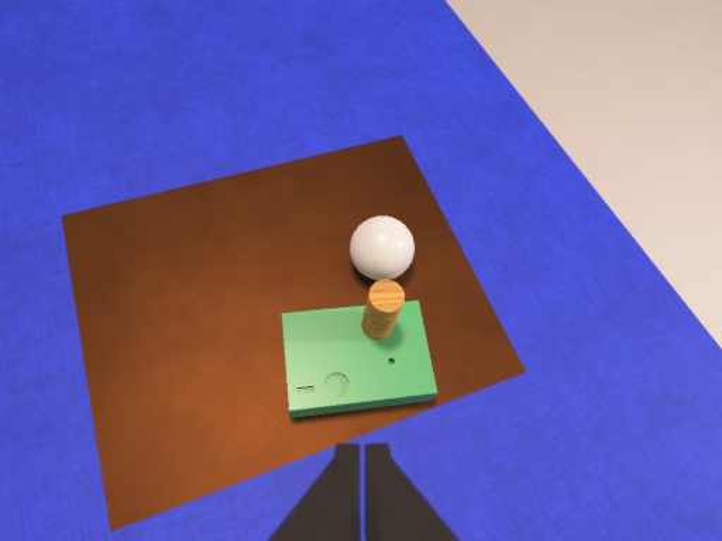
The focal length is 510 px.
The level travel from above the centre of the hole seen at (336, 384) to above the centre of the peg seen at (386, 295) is 59 millimetres.
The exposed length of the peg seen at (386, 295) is 60 millimetres.
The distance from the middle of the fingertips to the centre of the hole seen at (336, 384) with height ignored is 87 millimetres.
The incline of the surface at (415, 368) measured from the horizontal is 0°.
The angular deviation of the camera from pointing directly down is 28°.
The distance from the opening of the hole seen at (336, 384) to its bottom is 3 millimetres.
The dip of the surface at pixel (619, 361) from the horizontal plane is 0°.
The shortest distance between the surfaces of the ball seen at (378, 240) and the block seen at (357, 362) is 23 millimetres.
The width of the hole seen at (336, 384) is 19 millimetres.
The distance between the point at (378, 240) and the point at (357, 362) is 102 millimetres.
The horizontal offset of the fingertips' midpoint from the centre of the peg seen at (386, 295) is 142 millimetres.
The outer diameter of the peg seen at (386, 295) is 26 millimetres.
